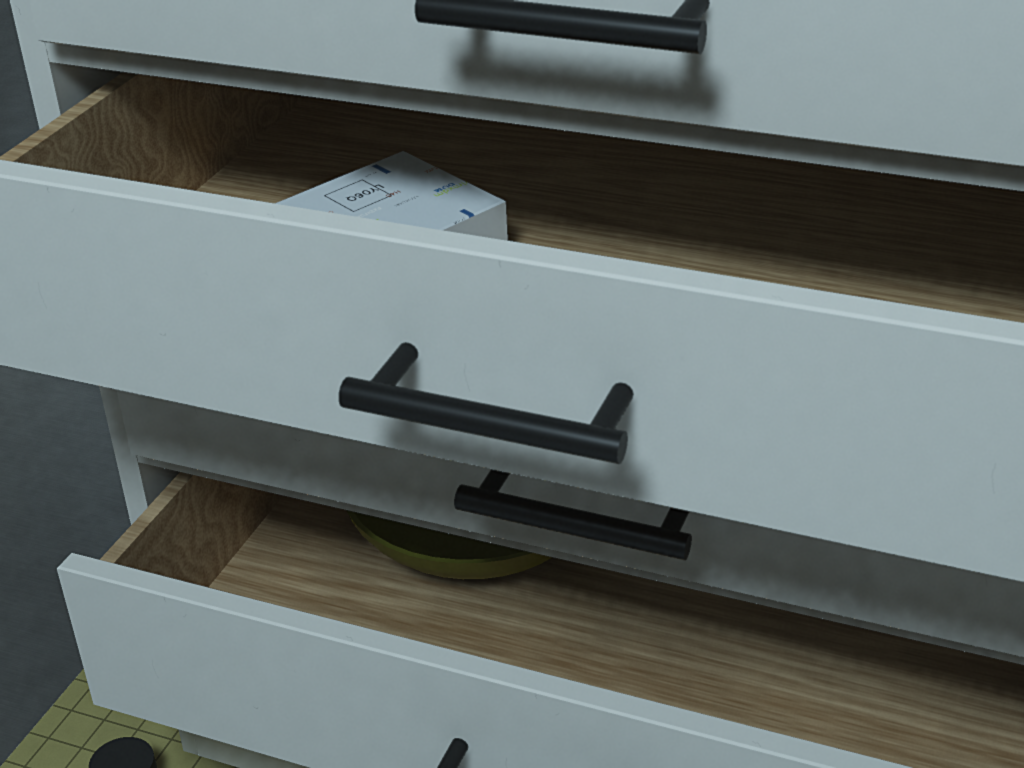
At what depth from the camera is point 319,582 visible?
0.851 meters

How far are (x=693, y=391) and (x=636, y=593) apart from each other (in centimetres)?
33.0

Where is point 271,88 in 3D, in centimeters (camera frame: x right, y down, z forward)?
(-9.8, -12.0, 63.6)

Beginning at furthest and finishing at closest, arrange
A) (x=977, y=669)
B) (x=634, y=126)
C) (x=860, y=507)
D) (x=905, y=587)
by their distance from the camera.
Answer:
(x=977, y=669) → (x=905, y=587) → (x=634, y=126) → (x=860, y=507)

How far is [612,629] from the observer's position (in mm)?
811

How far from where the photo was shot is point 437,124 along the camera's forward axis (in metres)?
0.820

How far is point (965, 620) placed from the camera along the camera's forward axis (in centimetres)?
63.5

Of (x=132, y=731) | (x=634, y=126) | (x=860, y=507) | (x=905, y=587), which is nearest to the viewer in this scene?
(x=860, y=507)

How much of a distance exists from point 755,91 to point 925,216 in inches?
7.99

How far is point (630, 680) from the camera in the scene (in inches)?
30.73

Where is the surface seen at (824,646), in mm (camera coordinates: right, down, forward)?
(159, 133, 794)

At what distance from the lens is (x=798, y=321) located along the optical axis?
1.611 feet

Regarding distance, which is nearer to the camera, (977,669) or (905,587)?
(905,587)

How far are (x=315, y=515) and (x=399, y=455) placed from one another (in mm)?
208

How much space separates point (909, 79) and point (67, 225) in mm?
310

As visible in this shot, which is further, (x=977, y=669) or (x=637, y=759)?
(x=977, y=669)

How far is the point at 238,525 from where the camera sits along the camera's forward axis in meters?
0.871

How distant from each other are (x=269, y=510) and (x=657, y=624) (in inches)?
9.41

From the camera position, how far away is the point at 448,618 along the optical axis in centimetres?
82.3

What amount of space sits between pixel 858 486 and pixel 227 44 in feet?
0.983

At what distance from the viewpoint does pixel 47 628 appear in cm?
204.6

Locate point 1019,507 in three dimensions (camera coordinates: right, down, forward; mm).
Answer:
(161, 39, 498)

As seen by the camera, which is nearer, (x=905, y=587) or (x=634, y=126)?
(x=634, y=126)
